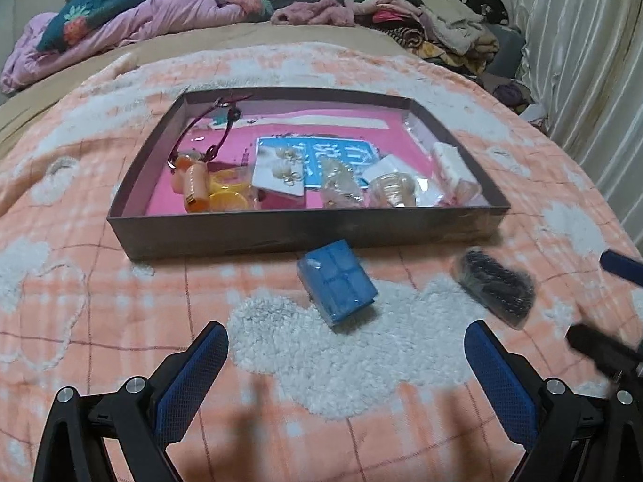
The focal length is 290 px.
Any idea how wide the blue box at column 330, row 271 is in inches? approx. 1.3 inches
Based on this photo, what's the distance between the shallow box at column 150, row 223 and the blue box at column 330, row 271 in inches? approx. 4.5 inches
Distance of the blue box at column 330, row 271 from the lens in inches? approx. 6.5 inches
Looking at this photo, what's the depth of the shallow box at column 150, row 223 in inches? approx. 5.7 inches
